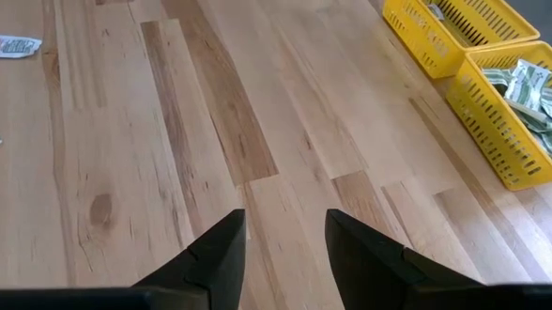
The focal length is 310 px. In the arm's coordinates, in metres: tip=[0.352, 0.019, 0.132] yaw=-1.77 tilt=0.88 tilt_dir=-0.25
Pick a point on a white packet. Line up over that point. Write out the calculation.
White packet: pixel (6, 46)
Where the gripper would land: (264, 286)
Error right in the picture ~ -0.268 m
Error up in the picture ~ 0.226 m
Picture right, in the arm's axes = (cos(yaw), sin(yaw)) = (cos(-1.77), sin(-1.77)) = (-0.198, -0.980)
Picture up, in the arm's axes = (-sin(yaw), cos(yaw)) = (0.980, -0.198)
Move = error right * picture right + error up * picture up = -0.268 * (-0.198, -0.980) + 0.226 * (0.980, -0.198) = (0.275, 0.218) m
New position = tip + move = (0.352, 0.019) + (0.275, 0.218) = (0.627, 0.237) m
Length of the move = sqrt(0.275**2 + 0.218**2) = 0.351 m
Lined up before moving (within 0.02 m)? 0.351 >= 0.02, so no
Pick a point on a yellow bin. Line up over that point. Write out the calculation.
Yellow bin: pixel (482, 25)
Where the gripper would land: (264, 286)
Error right in the picture ~ 0.275 m
Error up in the picture ~ 0.310 m
Picture right, in the arm's axes = (cos(yaw), sin(yaw)) = (cos(-1.77), sin(-1.77)) = (-0.198, -0.980)
Picture up, in the arm's axes = (-sin(yaw), cos(yaw)) = (0.980, -0.198)
Move = error right * picture right + error up * picture up = 0.275 * (-0.198, -0.980) + 0.310 * (0.980, -0.198) = (0.249, -0.331) m
New position = tip + move = (0.352, 0.019) + (0.249, -0.331) = (0.601, -0.312) m
Length of the move = sqrt(0.249**2 + (-0.331)**2) = 0.414 m
Lined up before moving (within 0.02 m)? 0.414 >= 0.02, so no
